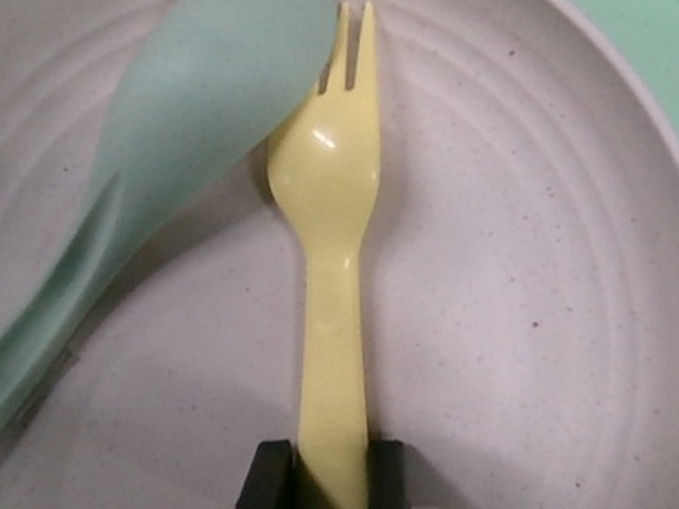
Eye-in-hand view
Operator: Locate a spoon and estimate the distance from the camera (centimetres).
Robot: (137, 191), 15 cm
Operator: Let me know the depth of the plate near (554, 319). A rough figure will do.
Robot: ~15 cm
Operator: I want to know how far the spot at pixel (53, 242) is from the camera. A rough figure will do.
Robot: ~16 cm
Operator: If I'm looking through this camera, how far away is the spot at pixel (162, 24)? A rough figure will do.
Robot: ~15 cm
